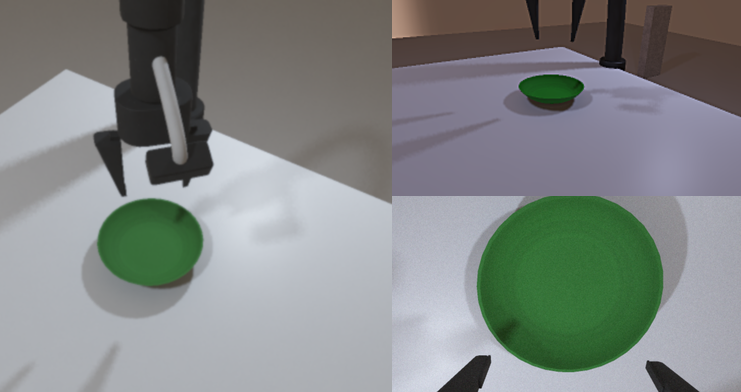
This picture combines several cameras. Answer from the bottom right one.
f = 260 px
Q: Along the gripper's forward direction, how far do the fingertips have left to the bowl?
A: about 13.6 centimeters
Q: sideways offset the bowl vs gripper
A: right 0.9 centimeters
